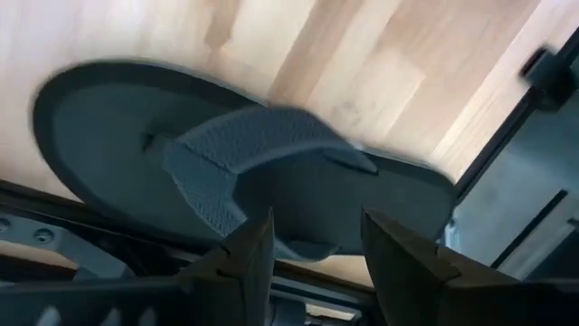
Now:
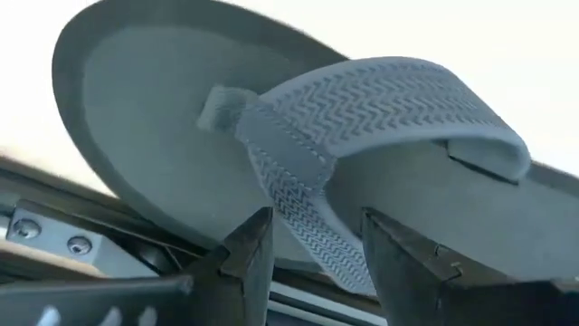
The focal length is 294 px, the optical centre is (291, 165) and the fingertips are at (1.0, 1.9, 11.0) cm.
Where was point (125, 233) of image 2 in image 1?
[82, 225]
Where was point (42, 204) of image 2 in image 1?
[13, 206]
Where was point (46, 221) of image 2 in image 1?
[14, 218]
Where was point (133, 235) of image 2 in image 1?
[89, 227]
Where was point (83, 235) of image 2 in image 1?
[47, 228]
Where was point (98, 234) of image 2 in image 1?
[59, 227]
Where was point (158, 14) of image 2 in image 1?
[111, 78]
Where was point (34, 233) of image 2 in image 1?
[5, 228]
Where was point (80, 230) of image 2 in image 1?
[43, 224]
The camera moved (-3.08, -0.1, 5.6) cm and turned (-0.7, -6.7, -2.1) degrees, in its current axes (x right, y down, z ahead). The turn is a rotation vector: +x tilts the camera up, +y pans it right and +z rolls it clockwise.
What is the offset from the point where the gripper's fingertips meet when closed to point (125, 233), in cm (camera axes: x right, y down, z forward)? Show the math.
In image 1: (82, 225)
Lens distortion: small
Without the rotation = (82, 225) rotated by (0.7, 6.7, 2.1) degrees = (129, 211)
Parallax in y = 211 - 233 = -22 px
Pixels from centre = 211 - 165 = 46 px
Depth = (focal length * move down - pixels from centre * move ahead) / parallax = (294 * (-0.1) - 46 * 5.6) / (-22) = (-29.4 - 257.6) / (-22) = -287 / (-22) = 13.0 cm
Right of the camera = (x - centre x) * depth / focal length = (125 - 291) * 13.0 / 294 = -7.3 cm
Down from the camera = (y - centre y) * depth / focal length = (233 - 165) * 13.0 / 294 = 3.0 cm
From the fingertips = (right, down, depth) - fingertips = (-7.3, 3.0, 13.0) - (1.0, 1.9, 11.0) = (-8.3, 1.1, 2.0) cm
Is that point where the fingertips would close? no
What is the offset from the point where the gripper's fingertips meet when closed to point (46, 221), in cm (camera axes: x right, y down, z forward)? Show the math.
In image 1: (14, 218)
Lens distortion: small
Without the rotation = (14, 218) rotated by (0.7, 6.7, 2.1) degrees = (72, 201)
Parallax in x = 72 - 46 = 26 px
Pixels from centre = 72 - 291 = -219 px
Depth = (focal length * move right - pixels from centre * move ahead) / parallax = (294 * (-3.08) - (-219) * 5.6) / 26 = (-905.52 - (-1226.4)) / 26 = 320.88 / 26 = 12.3 cm
Right of the camera: about -10.4 cm
Down from the camera: about 2.4 cm
From the fingertips = (right, down, depth) - fingertips = (-10.4, 2.4, 12.3) - (1.0, 1.9, 11.0) = (-11.4, 0.5, 1.3) cm
Is that point where the fingertips would close? no
